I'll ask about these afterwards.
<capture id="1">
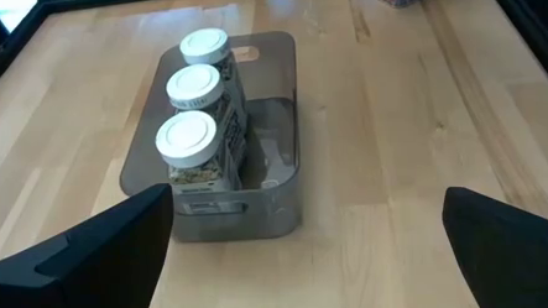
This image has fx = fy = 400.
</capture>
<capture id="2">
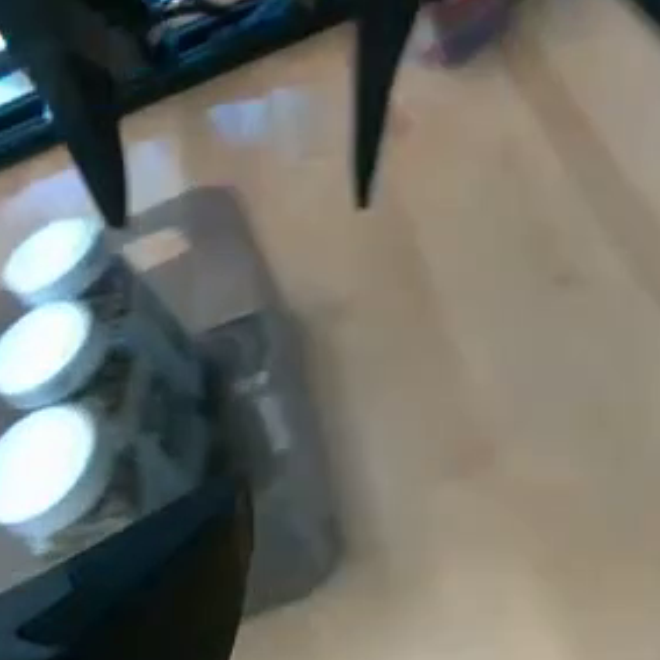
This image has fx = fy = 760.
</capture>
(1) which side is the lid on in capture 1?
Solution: left
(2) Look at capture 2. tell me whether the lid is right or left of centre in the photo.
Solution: left
